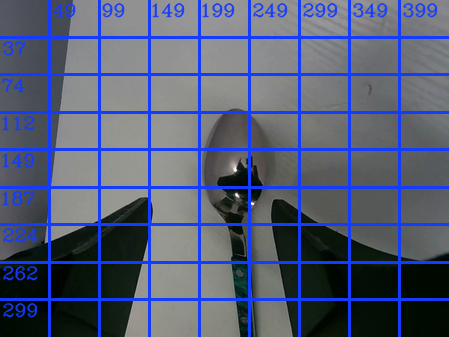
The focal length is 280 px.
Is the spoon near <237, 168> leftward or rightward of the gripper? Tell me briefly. Right, as far as I can tell.
